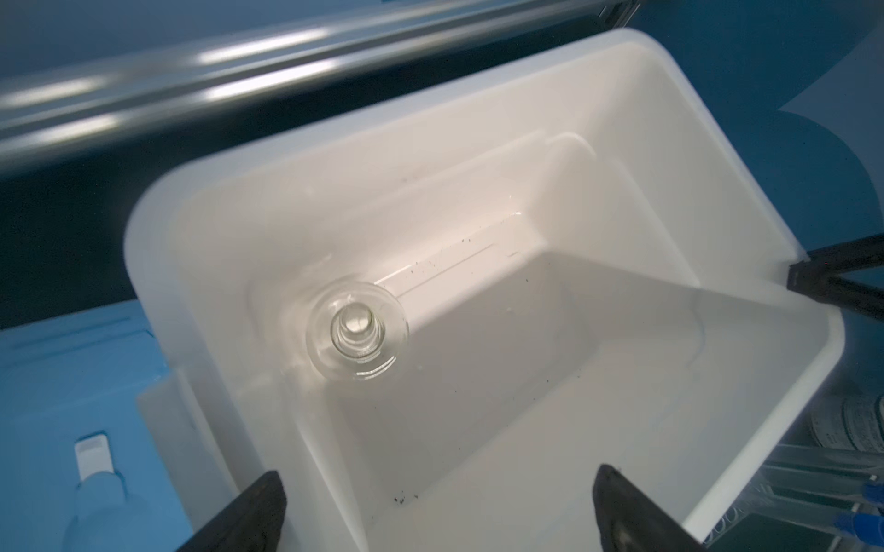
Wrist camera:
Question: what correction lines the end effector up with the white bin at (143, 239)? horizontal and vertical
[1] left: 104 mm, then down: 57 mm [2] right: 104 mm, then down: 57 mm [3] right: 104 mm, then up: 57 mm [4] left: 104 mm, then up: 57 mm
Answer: [4]

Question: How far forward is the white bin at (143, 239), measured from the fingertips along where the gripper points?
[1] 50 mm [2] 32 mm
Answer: [1]

